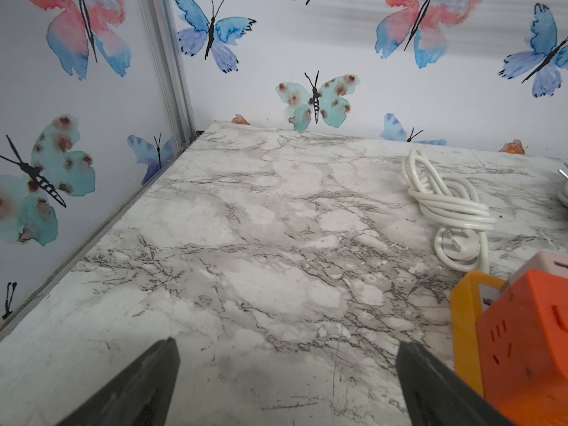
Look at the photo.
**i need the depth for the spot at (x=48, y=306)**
It's about 20.7 centimetres away.

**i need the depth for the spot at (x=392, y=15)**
It's about 37.4 centimetres away.

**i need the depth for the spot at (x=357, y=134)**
It's about 49.1 centimetres away.

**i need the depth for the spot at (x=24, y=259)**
It's about 26.5 centimetres away.

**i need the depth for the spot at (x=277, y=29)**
It's about 40.3 centimetres away.

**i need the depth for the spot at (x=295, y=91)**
It's about 45.8 centimetres away.

